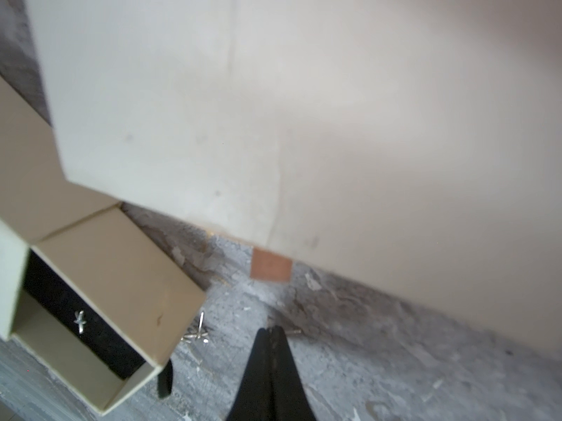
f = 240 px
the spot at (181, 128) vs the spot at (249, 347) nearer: spot at (181, 128)
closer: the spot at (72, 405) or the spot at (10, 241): spot at (10, 241)
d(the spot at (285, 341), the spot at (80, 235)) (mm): 82
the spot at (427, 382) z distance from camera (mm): 89
